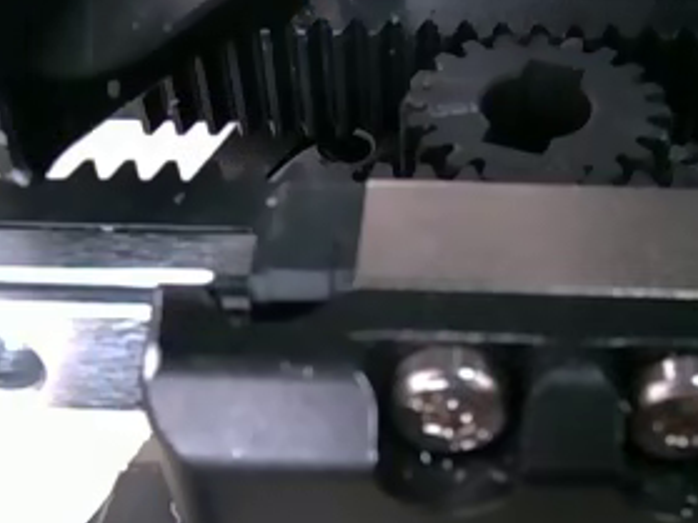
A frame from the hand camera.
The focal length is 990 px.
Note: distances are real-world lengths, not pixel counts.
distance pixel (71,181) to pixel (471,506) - 3 cm
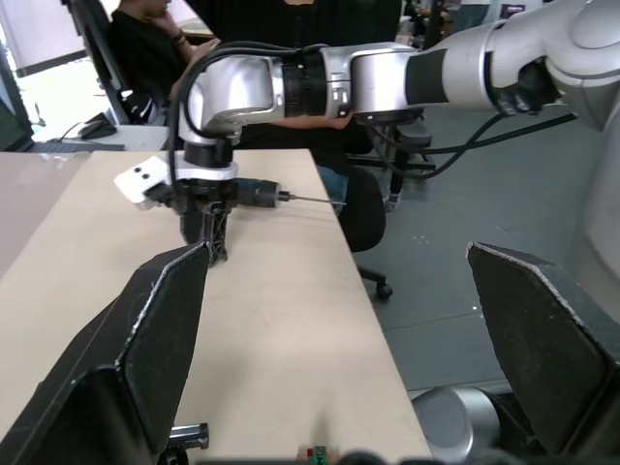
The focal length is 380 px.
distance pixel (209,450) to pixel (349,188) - 81 cm
